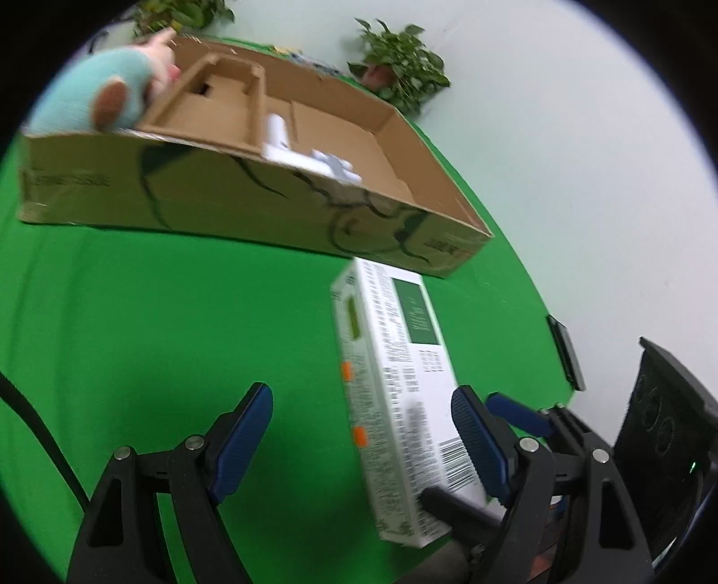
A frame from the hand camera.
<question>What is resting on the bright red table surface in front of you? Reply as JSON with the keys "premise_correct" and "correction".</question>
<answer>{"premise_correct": false, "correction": "The table surface is green, not red."}</answer>
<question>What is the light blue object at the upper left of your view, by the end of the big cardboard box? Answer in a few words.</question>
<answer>a soft plush toy</answer>
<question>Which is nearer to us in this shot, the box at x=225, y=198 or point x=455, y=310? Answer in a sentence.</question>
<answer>Looking at the box at x=225, y=198 and point x=455, y=310, the camera sits closer to the box at x=225, y=198.</answer>
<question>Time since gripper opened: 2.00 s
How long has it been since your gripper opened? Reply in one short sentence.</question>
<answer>It has been 2.00 s since my gripper opened.</answer>
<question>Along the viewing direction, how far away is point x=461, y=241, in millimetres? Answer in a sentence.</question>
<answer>The image puts point x=461, y=241 at a depth of 250mm.</answer>
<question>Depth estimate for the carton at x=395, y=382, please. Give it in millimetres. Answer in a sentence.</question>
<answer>Relative to the camera, the carton at x=395, y=382 sits at a depth of 145mm.</answer>
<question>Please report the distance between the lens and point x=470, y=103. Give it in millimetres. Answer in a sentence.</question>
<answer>The distance between the lens and point x=470, y=103 is 700mm.</answer>
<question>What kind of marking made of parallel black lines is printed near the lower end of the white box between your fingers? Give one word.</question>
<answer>barcode</answer>
